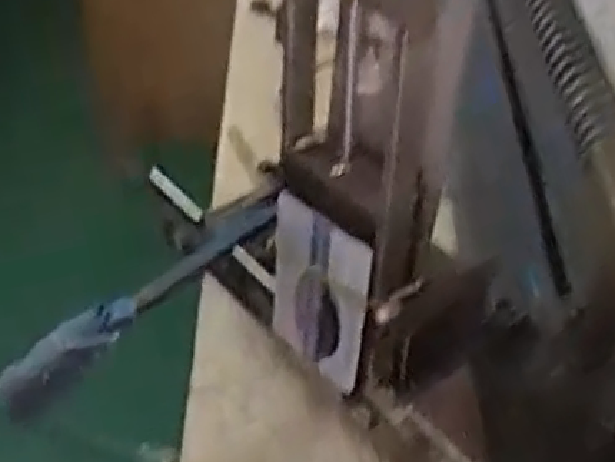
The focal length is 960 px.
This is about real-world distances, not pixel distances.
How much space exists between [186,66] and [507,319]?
1.38 metres

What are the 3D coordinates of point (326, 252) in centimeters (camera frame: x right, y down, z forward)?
(0.8, 0.9, 40.2)

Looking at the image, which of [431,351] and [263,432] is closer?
[431,351]

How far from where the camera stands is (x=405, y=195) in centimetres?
38.1

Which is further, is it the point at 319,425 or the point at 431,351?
the point at 319,425

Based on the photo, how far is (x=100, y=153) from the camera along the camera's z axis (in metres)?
1.47

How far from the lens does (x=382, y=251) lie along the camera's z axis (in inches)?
15.13

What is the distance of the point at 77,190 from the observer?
1.50 m

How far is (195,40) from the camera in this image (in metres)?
1.71

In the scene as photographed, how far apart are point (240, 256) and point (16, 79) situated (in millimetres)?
960

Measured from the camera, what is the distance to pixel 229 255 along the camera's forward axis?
51.6 cm

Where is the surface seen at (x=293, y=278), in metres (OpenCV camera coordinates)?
(-0.006, 0.021, 0.425)

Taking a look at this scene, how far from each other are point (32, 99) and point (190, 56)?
0.43m

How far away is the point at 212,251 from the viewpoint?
498 mm

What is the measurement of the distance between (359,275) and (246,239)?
0.378ft

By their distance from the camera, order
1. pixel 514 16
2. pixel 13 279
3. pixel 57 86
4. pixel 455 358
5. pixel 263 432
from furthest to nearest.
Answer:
pixel 13 279 > pixel 57 86 > pixel 514 16 > pixel 263 432 > pixel 455 358

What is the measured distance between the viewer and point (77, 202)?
1.51m

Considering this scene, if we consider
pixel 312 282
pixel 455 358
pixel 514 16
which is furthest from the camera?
pixel 514 16

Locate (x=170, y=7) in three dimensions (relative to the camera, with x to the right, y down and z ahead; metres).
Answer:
(-0.232, -0.378, 1.632)

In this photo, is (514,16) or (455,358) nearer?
(455,358)

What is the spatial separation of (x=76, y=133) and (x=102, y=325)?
1047 mm

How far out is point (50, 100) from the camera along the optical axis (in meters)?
1.40

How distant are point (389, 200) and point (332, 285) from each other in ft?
0.19
